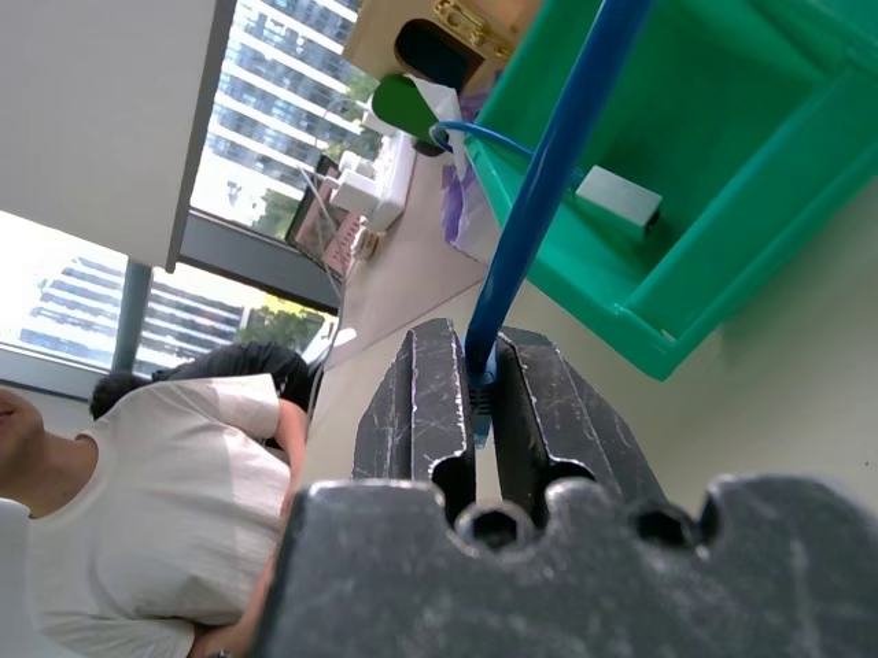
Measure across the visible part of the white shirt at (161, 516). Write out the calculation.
True size ≈ 33.7 cm
Edge pixels: (48, 516), (279, 516)
Size in the image = 279 − 48 = 231 px
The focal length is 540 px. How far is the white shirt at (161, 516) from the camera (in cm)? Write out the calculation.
Distance = focal length × true size / size in the image = 540 × 33.7 / 231 = 78.8 cm
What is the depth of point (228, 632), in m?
0.775
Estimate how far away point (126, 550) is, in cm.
78.8
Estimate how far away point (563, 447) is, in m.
0.065
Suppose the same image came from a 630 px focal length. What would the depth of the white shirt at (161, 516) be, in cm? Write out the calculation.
Distance = focal length × true size / size in the image = 630 × 33.7 / 231 = 91.9 cm
